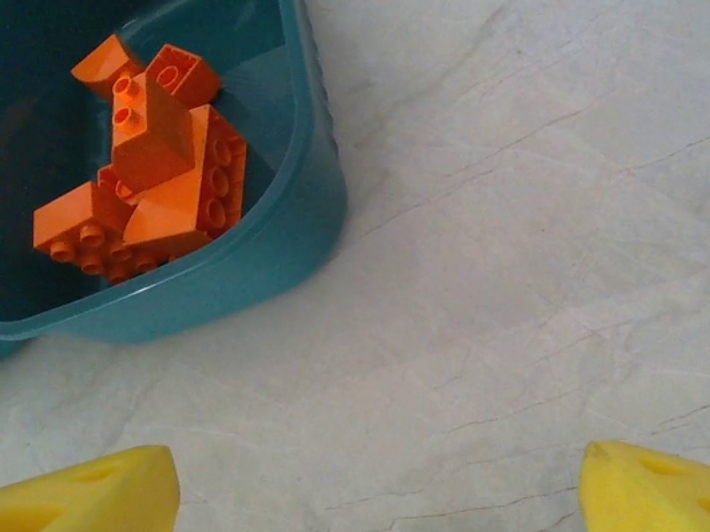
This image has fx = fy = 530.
does pixel (350,488) sit further than 13 centimeters away from the lens
=> Yes.
Now determine: pixel (429,523) or pixel (36,424), which is farther from the camera?
=> When pixel (429,523) and pixel (36,424) are compared by camera distance, the farther is pixel (36,424).
Depth reading at pixel (4,231)?
=> Looking through the camera, pixel (4,231) is about 23 centimeters away.
How far from the camera would you say pixel (16,104) is?
=> Judging by eye, pixel (16,104) is 27 centimeters from the camera.
Estimate the distance from the camera to pixel (361,312).
=> Looking through the camera, pixel (361,312) is about 21 centimeters away.
Work out how far pixel (231,413) is from pixel (16,104).
=> The direct distance between pixel (231,413) and pixel (16,104) works out to 19 centimeters.
How far away from the viewer does pixel (231,413) sit?
=> The range from the camera to pixel (231,413) is 22 centimeters.
